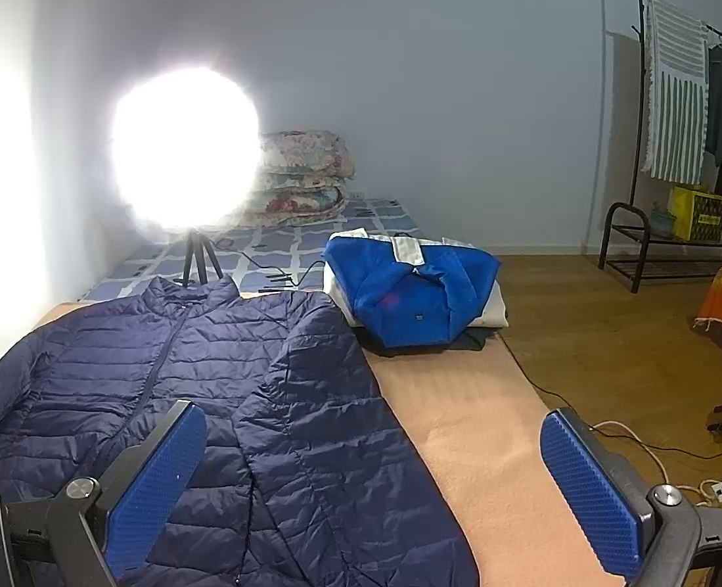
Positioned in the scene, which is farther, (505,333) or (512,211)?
(512,211)

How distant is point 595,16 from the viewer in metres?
1.526

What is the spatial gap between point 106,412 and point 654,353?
1530mm

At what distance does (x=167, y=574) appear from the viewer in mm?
274

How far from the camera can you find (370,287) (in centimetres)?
66.2

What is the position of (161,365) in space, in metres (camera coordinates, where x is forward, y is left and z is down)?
(0.578, 0.313, 0.114)

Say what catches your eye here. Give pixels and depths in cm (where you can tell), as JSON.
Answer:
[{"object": "blown-out white glare", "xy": [187, 152], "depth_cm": 82.2}, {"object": "black clothes rack", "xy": [639, 93]}, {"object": "wood floor", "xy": [598, 343], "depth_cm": 123.2}, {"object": "bright blue garment", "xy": [414, 290], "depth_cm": 66.1}, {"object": "power strip", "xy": [721, 492]}, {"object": "tan blanket", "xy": [473, 422], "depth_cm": 49.6}]

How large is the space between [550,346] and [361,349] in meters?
0.860

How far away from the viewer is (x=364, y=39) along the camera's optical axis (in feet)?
5.204

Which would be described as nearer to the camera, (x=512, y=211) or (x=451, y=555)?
(x=451, y=555)

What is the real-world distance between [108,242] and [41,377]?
0.748 metres

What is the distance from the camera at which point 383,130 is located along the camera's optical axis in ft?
5.820

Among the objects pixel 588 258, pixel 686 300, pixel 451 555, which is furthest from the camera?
pixel 588 258

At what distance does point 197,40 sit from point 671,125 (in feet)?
7.655

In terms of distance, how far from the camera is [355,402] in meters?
0.512

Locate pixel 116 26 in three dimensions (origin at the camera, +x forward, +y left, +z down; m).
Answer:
(0.952, 0.822, -0.880)

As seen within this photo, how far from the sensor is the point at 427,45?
1.610m

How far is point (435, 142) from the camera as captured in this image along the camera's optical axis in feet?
5.961
